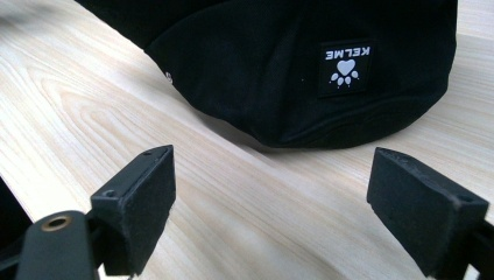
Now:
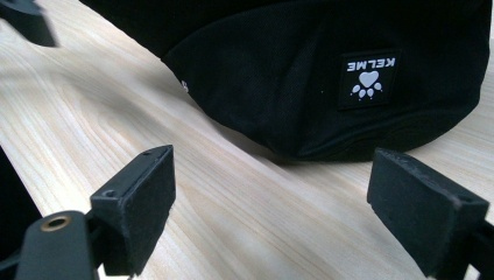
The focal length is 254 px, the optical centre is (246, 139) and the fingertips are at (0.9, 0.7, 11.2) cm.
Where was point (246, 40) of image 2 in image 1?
[228, 30]
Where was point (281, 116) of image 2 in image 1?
[263, 103]
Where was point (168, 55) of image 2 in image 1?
[151, 46]
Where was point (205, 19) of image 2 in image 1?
[187, 9]
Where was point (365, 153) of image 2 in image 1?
[344, 139]
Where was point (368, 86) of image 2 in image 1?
[346, 75]
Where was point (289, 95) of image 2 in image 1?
[271, 82]
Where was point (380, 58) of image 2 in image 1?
[356, 47]
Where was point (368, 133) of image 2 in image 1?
[347, 119]
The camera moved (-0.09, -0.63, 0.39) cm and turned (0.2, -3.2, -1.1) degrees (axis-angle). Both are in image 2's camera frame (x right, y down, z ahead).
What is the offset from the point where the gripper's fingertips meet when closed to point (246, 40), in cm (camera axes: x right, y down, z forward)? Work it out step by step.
Match in image 1: (228, 30)
Lens distortion: small
With the camera's turn undone = (228, 30) rotated by (-0.2, 3.2, 1.1) degrees = (244, 31)
Parallax in y = 31 - 40 = -9 px, too small to triangulate
Depth by eye ≈ 12.8 cm
Right of the camera = (x - centre x) × depth / focal length = (246 - 246) × 12.8 / 254 = 0.0 cm
Down from the camera = (y - centre y) × depth / focal length = (40 - 139) × 12.8 / 254 = -5.0 cm
Offset = (right, down, depth) - fingertips = (0.0, -5.0, 12.8) - (0.9, 0.7, 11.2) = (-0.9, -5.7, 1.6) cm
If I closed now, would that point be between the fingertips? no
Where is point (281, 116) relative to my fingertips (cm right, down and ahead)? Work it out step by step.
Match in image 1: (263, 103)
Lens distortion: small, but there's too little parallax to triangulate reliably
Depth by eye ≈ 13.4 cm
Right of the camera = (x - centre x) × depth / focal length = (281 - 246) × 13.4 / 254 = 1.8 cm
Down from the camera = (y - centre y) × depth / focal length = (116 - 139) × 13.4 / 254 = -1.2 cm
Offset = (right, down, depth) - fingertips = (1.8, -1.2, 13.4) - (0.9, 0.7, 11.2) = (0.9, -1.9, 2.2) cm
If I closed now, would that point be between the fingertips? no
